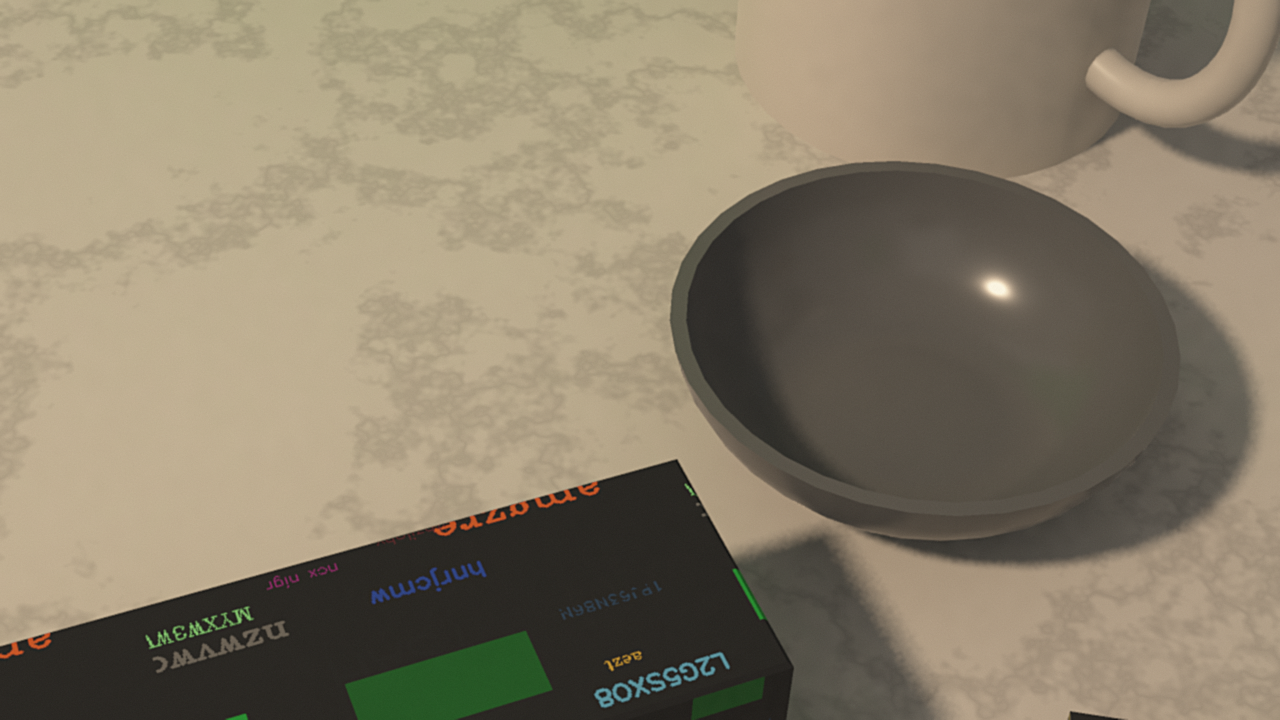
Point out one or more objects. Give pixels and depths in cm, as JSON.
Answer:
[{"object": "bowl", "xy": [923, 348], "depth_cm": 41.1}]

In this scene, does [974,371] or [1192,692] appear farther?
[974,371]

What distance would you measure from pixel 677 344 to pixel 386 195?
97 millimetres

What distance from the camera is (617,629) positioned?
0.32m

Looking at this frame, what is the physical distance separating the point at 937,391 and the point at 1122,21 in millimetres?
98

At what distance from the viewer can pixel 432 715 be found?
11.91 inches

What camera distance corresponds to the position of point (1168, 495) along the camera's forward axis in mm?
392

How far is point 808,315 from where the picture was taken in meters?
0.41

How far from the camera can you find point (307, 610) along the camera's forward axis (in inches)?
12.40

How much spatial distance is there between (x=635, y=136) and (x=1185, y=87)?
11.8cm

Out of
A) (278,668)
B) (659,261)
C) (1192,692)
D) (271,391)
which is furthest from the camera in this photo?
(659,261)

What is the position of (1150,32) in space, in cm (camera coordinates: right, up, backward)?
(12.1, 7.8, -49.7)

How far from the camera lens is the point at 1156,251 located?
44.1 cm

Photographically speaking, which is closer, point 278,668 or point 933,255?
point 278,668

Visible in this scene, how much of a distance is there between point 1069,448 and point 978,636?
44mm

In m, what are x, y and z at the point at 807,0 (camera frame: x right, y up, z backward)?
(0.035, 0.075, -0.439)

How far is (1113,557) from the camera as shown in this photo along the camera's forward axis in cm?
38.0

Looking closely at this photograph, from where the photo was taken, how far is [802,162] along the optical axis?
45.7 centimetres
